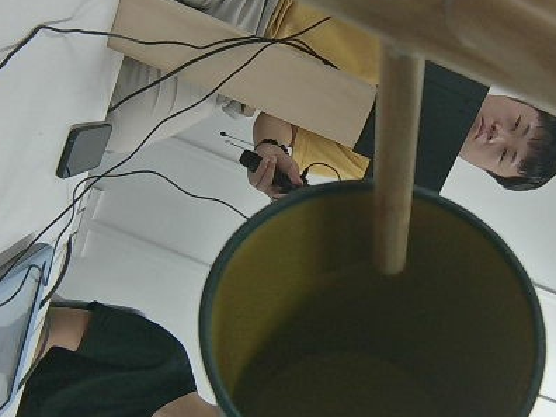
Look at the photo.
Locate the thin peg and estimate the distance from the camera (metres).
=> (398, 150), 0.144 meters
